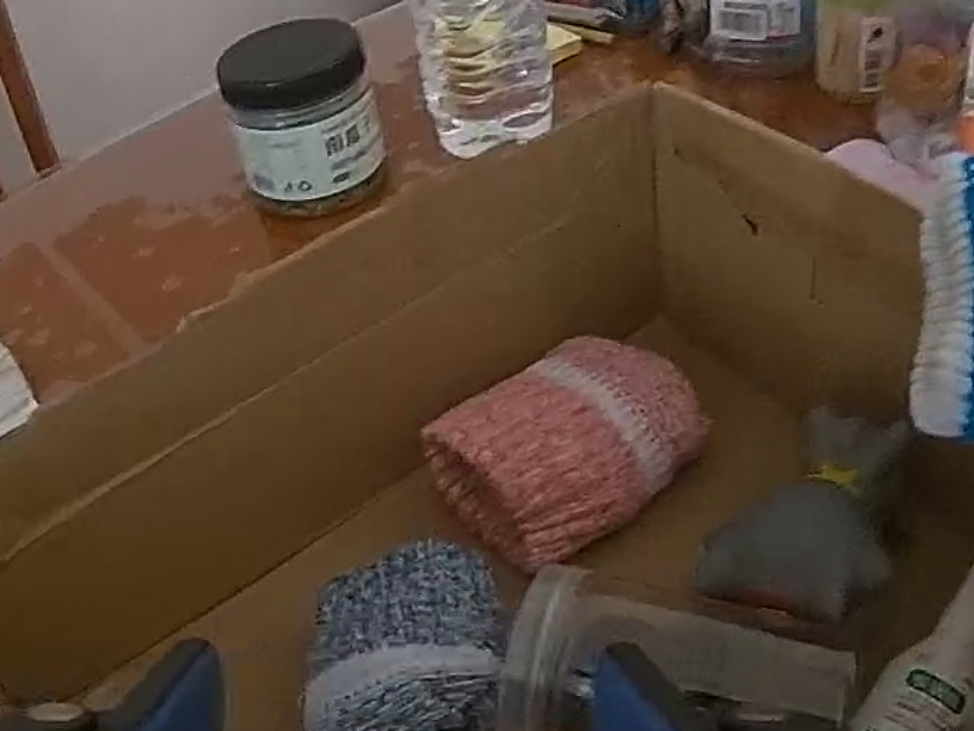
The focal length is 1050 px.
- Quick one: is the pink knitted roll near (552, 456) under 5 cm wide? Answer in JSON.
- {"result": false}
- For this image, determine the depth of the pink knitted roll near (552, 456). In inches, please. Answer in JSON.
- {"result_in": 12.8}
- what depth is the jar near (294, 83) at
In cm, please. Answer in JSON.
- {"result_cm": 45.5}
